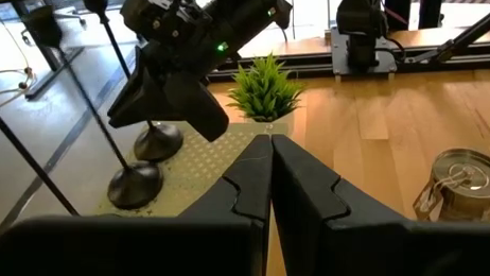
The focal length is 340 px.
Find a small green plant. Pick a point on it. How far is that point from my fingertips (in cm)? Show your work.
Where the fingertips would meet: at (268, 149), depth ≈ 11.0 cm
Small green plant: at (265, 96), depth ≈ 55.2 cm
Ahead = object depth − fingertip depth = 55.2 − 11.0 = 44.2 cm
Right of the fingertips ≈ 3.7 cm
Down from the fingertips ≈ -0.9 cm
Straight-line distance = √(ahead² + right² + down²) = √(44.2² + 3.7² + (-0.9)²) = 44.4 cm
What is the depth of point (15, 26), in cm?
396.8
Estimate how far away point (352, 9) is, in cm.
65.4
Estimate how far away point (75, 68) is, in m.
3.09
